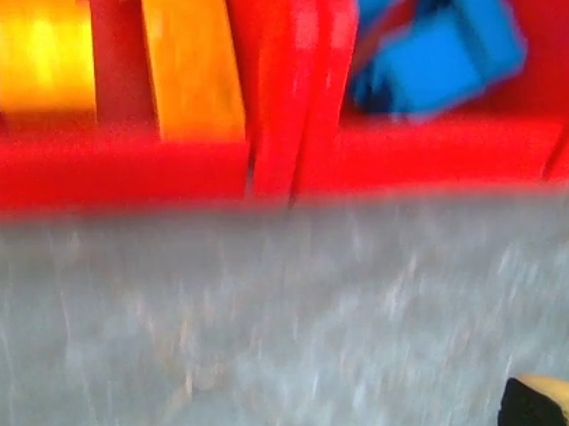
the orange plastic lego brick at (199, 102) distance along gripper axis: 5 inches.
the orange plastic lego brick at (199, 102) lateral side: Left.
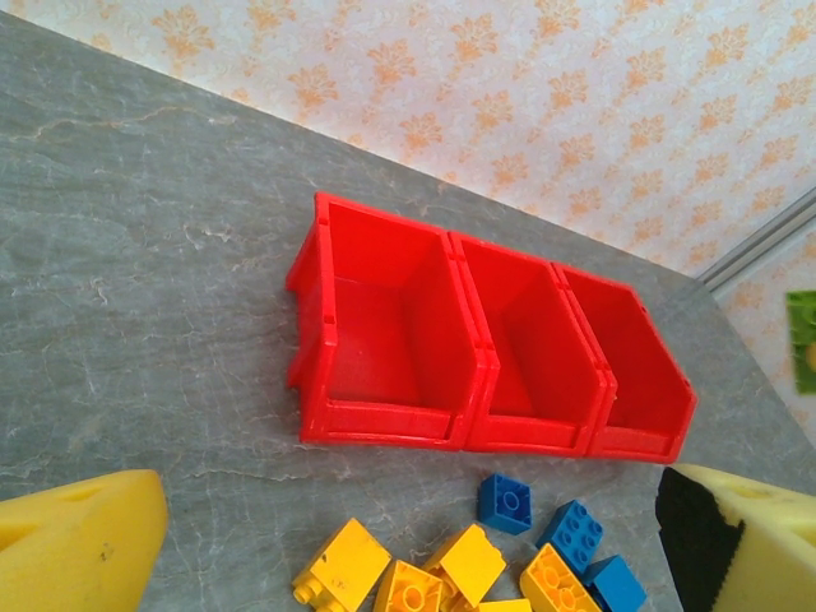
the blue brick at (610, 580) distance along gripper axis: 6 inches.
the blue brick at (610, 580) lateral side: Right.
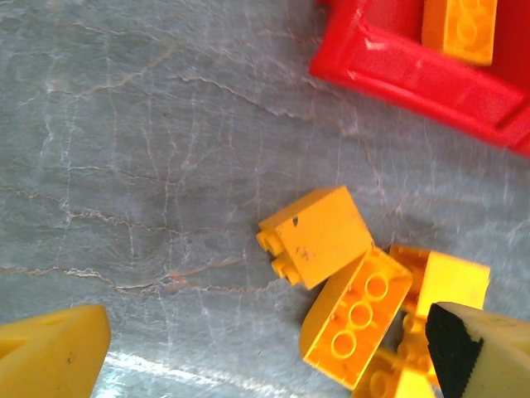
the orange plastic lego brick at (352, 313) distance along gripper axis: 2 inches.
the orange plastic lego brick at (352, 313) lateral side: Right.
